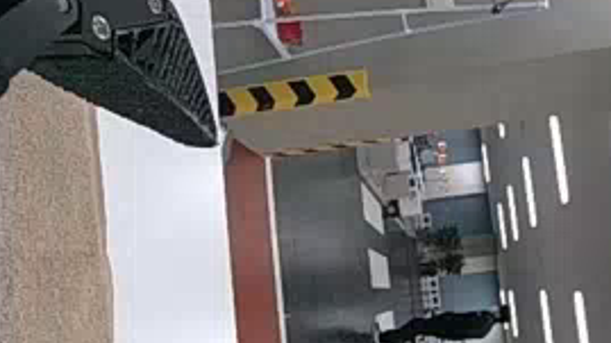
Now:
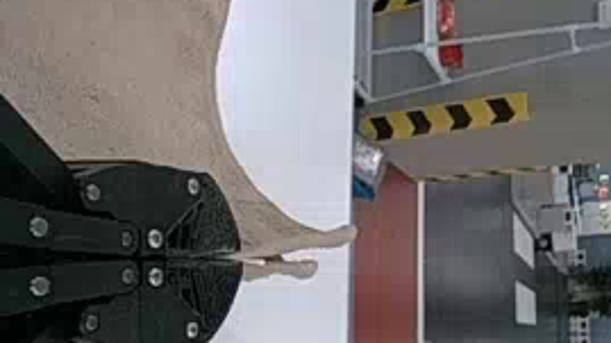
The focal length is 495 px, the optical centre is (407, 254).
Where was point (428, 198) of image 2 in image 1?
[275, 173]
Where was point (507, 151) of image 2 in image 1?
[352, 125]
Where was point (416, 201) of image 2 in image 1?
[264, 176]
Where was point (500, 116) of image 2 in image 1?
[343, 93]
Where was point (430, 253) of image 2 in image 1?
[283, 228]
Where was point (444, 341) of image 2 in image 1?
[304, 314]
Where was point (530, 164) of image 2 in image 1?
[374, 137]
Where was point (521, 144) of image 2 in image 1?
[364, 118]
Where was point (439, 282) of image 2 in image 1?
[294, 256]
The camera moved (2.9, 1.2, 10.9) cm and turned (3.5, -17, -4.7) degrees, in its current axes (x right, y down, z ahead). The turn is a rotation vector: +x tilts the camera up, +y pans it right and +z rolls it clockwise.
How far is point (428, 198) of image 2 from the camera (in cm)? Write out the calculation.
Same point in image 1: (275, 173)
Lens distortion: small
Without the rotation = (275, 173) rotated by (-3.5, 17, 4.7) degrees = (431, 202)
Shift in y = 202 − 198 = 4 px, too small to triangulate
Estimated depth ≈ 357.3 cm
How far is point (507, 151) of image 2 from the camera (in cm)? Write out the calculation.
Same point in image 1: (352, 125)
Lens distortion: small
Without the rotation = (352, 125) rotated by (-3.5, 17, 4.7) degrees = (509, 157)
Shift in y = 157 − 151 = 6 px, too small to triangulate
Estimated depth ≈ 254.7 cm
